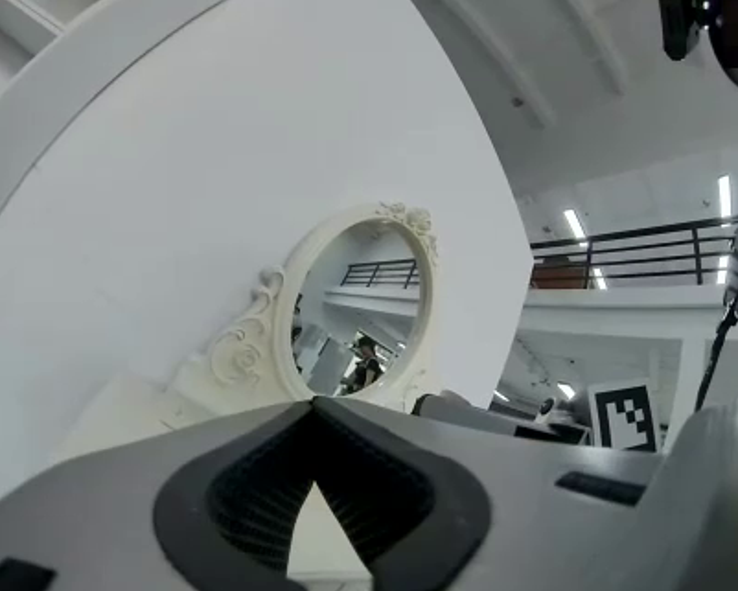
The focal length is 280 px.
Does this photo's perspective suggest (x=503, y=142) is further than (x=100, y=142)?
Yes

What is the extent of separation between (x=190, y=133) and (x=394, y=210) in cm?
64.4

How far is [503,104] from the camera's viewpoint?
13.585 feet

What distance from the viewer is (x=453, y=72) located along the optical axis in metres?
1.16

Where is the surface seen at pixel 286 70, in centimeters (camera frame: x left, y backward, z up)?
(24.2, -68.9, 71.8)

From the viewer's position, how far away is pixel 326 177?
78.4cm

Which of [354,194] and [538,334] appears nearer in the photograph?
[354,194]

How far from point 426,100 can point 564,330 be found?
2972 millimetres

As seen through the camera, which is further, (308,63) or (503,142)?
(503,142)

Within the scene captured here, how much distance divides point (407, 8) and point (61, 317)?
190.7 centimetres

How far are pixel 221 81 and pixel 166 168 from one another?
32.0cm

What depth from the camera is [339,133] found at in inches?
31.63

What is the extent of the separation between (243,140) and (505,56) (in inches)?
200.75

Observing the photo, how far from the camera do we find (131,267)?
513 mm

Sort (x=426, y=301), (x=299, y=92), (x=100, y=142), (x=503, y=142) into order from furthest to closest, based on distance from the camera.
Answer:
(x=503, y=142)
(x=426, y=301)
(x=299, y=92)
(x=100, y=142)

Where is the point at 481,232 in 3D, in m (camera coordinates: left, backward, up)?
(-0.506, -1.207, 0.268)

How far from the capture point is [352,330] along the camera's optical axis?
2.821ft

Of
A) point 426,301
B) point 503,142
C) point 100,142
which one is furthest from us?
point 503,142

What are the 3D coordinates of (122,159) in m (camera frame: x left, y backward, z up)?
(0.605, -0.470, 0.329)

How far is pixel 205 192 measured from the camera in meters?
0.60

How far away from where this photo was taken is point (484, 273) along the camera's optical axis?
4.013 ft

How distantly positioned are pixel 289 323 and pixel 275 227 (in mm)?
263

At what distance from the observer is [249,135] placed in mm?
648
